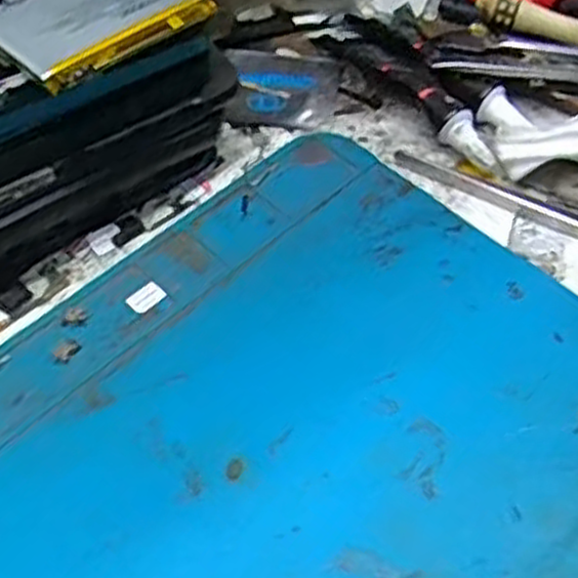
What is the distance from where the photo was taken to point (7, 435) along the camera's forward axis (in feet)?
0.880

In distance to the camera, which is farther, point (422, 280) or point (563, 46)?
point (563, 46)

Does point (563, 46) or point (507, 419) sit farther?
point (563, 46)

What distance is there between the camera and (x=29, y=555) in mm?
243

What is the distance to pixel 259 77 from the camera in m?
0.357

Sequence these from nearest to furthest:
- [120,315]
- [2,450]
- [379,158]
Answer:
[2,450] → [120,315] → [379,158]

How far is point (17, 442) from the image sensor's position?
266mm

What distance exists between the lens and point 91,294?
299 millimetres

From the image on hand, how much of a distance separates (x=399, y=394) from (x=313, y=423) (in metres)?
0.031

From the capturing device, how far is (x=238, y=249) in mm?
305

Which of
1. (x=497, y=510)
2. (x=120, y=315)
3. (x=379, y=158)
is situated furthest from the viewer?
(x=379, y=158)

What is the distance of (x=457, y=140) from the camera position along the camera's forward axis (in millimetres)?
319

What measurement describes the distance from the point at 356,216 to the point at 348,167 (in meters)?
0.025

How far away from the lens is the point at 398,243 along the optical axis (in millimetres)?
302

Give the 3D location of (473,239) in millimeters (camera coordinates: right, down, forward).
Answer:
(71, -19, 299)

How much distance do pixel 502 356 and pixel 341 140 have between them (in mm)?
119

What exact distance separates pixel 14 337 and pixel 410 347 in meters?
0.140

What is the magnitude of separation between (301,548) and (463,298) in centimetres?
10.8

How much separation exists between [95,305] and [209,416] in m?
0.064

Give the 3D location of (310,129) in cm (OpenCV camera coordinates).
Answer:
(1.0, -6.7, 34.2)

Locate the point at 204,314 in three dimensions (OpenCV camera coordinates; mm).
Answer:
(-30, 9, 288)

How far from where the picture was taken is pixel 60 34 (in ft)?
0.848

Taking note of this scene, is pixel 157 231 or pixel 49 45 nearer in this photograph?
pixel 49 45
